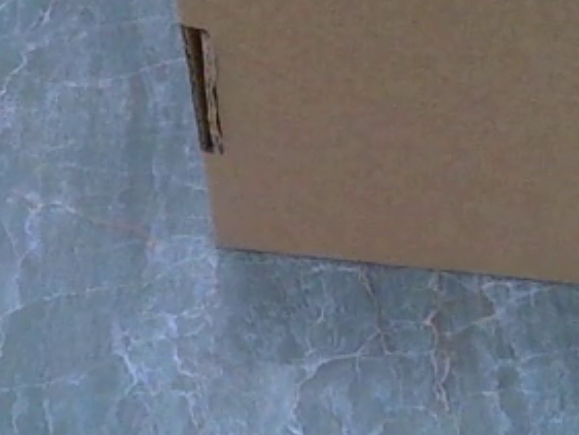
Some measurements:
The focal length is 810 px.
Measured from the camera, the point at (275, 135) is 16.2 cm away.
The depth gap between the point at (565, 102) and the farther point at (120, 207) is 7.8 cm.
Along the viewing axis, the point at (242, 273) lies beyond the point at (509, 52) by 8.0 cm.
